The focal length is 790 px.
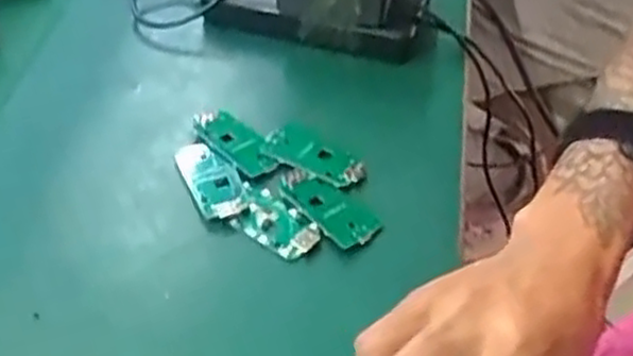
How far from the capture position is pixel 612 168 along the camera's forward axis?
40.4 cm

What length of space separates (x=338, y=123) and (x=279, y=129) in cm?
3.9

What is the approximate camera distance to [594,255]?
384mm

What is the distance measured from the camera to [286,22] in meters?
0.55

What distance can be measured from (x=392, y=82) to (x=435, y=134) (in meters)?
0.05

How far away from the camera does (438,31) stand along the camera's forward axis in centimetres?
56.1

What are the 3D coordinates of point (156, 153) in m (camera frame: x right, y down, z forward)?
(-0.101, -0.015, 0.493)

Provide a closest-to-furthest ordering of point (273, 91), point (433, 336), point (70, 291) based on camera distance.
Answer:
point (433, 336), point (70, 291), point (273, 91)

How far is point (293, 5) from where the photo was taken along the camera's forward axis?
54.2 centimetres

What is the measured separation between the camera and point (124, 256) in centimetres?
46.8

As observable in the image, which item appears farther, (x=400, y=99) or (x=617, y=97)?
(x=400, y=99)

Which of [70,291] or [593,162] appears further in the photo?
[70,291]

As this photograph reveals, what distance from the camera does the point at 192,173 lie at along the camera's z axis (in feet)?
1.53

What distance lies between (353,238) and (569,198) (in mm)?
117

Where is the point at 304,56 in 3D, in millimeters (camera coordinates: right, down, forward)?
(-9, -86, 560)

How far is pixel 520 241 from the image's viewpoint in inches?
15.71

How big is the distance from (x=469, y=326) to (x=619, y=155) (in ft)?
0.44

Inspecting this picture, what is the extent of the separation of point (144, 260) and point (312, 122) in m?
0.14

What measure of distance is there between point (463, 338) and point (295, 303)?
16.6cm

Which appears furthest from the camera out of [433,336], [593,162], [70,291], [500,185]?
[500,185]

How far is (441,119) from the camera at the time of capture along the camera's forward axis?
0.54m

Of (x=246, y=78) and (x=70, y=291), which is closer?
(x=70, y=291)

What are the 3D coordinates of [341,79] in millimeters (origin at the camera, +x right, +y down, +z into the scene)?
(17, -68, 541)
